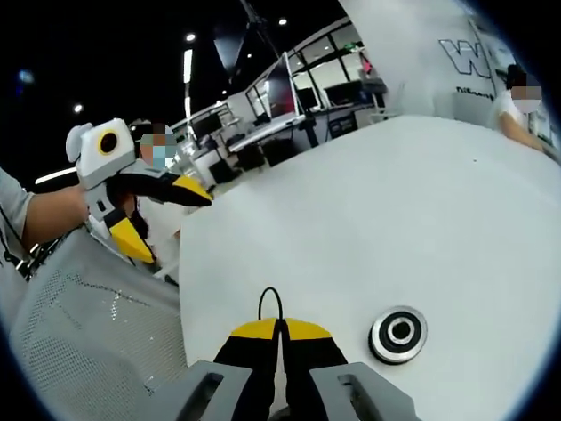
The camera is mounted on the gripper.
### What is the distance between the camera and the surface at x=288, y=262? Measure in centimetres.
20.4 centimeters.

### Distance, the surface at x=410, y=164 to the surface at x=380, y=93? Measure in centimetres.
203.3 centimeters.

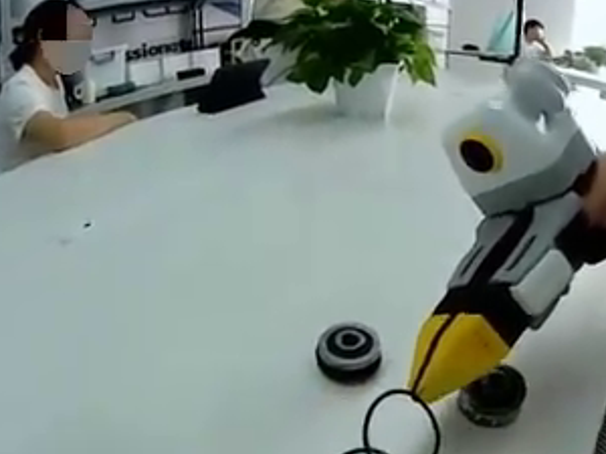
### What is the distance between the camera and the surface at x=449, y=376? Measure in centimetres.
18.1 centimeters.

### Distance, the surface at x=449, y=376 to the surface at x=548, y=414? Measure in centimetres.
10.3 centimeters.

